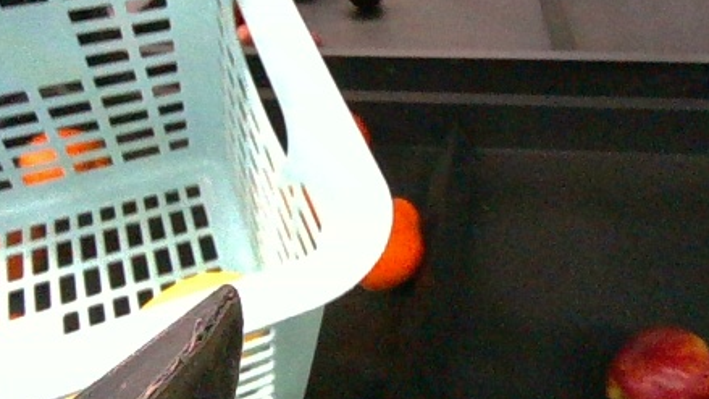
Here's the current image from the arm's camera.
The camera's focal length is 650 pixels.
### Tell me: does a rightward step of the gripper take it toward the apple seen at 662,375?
Yes

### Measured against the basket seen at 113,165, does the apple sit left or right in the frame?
Right

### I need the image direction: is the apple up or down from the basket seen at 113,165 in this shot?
Down

